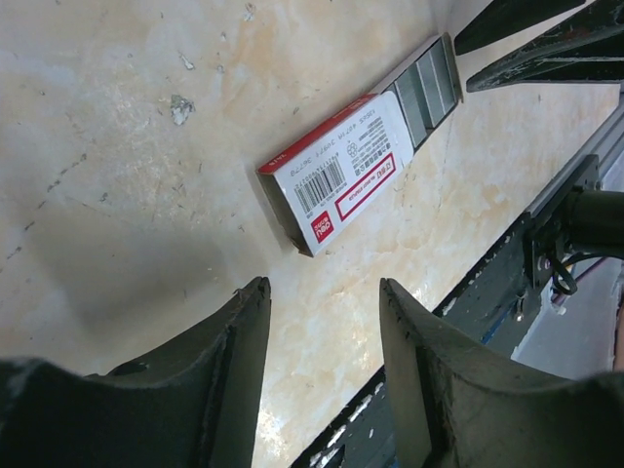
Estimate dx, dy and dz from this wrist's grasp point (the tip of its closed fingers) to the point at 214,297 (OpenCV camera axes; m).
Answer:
(-0.039, 0.004, 0.005)

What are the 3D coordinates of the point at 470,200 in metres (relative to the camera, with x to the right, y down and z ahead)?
(0.107, -0.023, 0.282)

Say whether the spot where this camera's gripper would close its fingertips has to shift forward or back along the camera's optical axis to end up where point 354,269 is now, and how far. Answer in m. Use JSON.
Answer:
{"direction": "forward", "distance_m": 0.058}

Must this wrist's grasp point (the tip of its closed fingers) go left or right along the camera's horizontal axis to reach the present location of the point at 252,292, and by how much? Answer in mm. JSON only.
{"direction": "left", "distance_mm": 22}

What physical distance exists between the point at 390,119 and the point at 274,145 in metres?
0.060

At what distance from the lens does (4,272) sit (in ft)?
0.355

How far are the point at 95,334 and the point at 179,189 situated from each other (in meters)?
0.051

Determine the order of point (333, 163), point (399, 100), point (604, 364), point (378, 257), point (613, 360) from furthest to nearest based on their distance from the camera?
1. point (613, 360)
2. point (604, 364)
3. point (378, 257)
4. point (399, 100)
5. point (333, 163)

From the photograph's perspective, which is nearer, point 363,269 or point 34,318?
point 34,318

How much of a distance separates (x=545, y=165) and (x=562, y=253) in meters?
0.086

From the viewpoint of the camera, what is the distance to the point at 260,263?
166 millimetres

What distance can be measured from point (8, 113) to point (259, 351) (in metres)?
0.087

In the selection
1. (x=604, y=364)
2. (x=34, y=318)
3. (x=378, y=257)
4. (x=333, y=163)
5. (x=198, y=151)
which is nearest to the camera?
(x=34, y=318)

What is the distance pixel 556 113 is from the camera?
375mm

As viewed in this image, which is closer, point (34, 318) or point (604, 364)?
point (34, 318)

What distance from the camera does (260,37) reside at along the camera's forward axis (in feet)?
0.490

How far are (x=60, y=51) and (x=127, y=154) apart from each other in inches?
1.19

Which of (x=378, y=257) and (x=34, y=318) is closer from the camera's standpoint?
(x=34, y=318)

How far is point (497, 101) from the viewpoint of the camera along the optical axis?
0.288m

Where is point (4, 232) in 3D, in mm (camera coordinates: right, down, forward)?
(-77, 0, 107)

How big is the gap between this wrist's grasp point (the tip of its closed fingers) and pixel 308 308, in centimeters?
4.3

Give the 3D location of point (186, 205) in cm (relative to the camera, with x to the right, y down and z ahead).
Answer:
(-4.1, -0.9, 14.0)

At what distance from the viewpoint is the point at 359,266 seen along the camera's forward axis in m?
0.210

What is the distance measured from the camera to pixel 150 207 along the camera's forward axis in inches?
5.19

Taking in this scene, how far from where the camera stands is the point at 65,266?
118 millimetres

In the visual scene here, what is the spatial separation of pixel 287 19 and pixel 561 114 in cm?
33.4

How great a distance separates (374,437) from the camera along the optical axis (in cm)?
24.1
